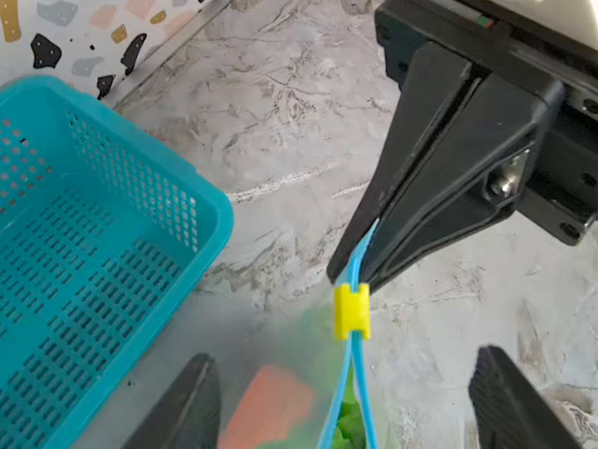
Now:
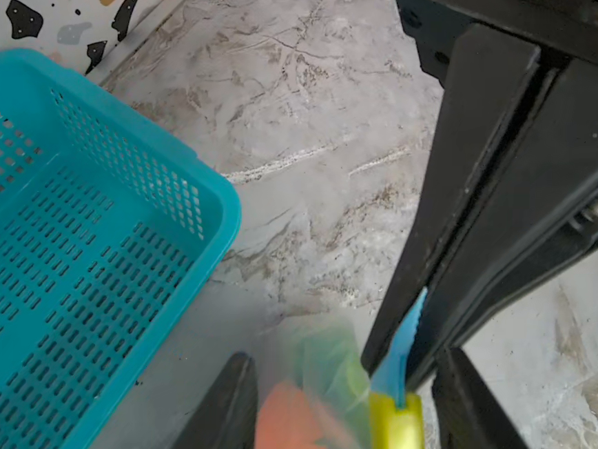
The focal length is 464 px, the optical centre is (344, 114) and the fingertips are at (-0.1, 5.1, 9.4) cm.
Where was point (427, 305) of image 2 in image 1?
[378, 231]
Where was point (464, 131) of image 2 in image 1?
[414, 114]
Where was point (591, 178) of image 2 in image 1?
[493, 152]
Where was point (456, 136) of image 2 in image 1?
[408, 117]
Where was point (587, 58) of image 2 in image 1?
[500, 73]
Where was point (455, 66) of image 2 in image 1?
[412, 71]
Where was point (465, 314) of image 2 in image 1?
[403, 241]
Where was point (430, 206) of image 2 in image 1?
[387, 164]
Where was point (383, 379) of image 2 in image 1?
[343, 277]
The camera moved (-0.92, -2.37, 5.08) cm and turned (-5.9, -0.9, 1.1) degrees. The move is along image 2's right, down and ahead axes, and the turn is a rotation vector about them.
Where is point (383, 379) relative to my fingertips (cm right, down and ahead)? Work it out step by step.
Match in image 1: (343, 277)
Lens distortion: small
With the camera's turn undone = (343, 277) rotated by (5.9, 0.9, -1.1) degrees = (353, 225)
Parallax in y = 225 - 379 = -154 px
Pixels from centre = 225 - 114 = 111 px
Depth = (focal length * move down - pixels from centre * move ahead) / parallax = (464 * (-2.37) - 111 * 5.08) / (-154) = (-1099.68 - 563.88) / (-154) = -1663.56 / (-154) = 10.8 cm
Right of the camera ~ 0.9 cm
Down from the camera ~ 5.7 cm
Offset = (right, down, depth) - fingertips = (0.9, 5.7, 10.8) - (-0.1, 5.1, 9.4) = (1.0, 0.6, 1.4) cm
Would the fingertips close on that exact spot? maybe
